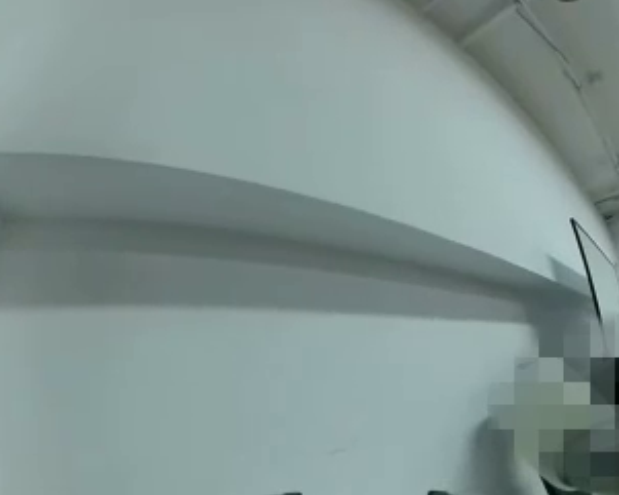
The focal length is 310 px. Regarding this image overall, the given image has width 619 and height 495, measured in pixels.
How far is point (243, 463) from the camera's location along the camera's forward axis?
1.400 ft

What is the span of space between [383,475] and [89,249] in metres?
0.701

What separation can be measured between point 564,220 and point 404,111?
1472 millimetres

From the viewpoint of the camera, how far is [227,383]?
485 mm

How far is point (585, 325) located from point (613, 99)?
205.3 centimetres

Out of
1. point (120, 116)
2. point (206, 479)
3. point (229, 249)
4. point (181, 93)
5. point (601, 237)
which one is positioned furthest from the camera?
point (601, 237)

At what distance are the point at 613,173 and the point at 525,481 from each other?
12.608 ft

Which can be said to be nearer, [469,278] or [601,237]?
[469,278]

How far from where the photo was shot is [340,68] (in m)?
0.808

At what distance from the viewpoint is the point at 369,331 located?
26.35 inches

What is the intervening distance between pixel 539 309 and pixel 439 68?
3.967 feet

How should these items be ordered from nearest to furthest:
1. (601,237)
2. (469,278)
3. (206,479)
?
(206,479)
(469,278)
(601,237)

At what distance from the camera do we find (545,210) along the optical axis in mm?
1383

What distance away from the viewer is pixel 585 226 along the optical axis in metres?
2.060

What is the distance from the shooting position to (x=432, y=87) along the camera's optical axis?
1.132 meters

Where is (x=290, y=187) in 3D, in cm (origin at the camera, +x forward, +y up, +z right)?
(52.4, 9.7, -3.0)

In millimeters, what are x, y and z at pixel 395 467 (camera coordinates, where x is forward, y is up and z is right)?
(532, -467, 176)

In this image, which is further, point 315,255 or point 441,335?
point 441,335

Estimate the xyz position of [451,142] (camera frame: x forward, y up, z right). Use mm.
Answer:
(976, 364, 445)

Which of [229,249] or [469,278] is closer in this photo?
[229,249]

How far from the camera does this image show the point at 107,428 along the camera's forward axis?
0.374 metres

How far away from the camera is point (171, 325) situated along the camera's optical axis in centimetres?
49.1

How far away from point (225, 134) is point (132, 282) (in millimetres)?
276
